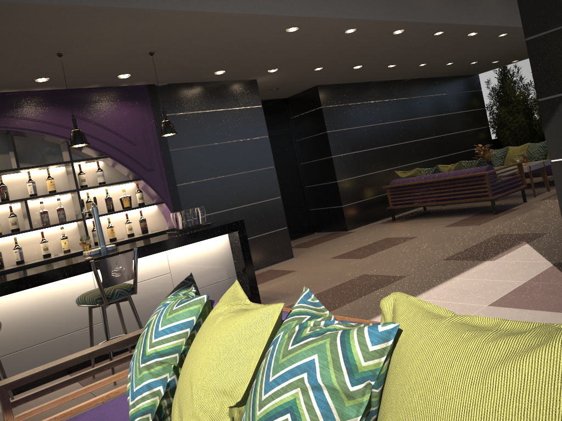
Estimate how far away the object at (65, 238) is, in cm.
560.2
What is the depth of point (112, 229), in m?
5.820
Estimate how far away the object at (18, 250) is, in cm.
526.6
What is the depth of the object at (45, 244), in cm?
543.7
